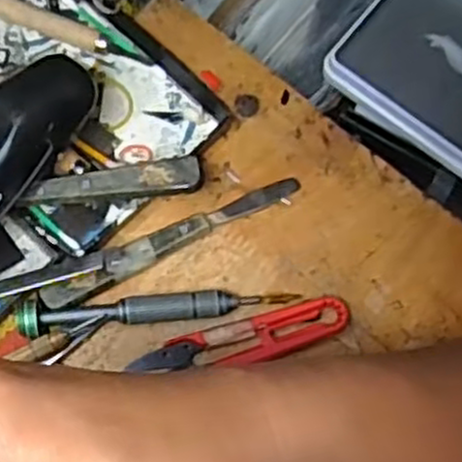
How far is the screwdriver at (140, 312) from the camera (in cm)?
33.9
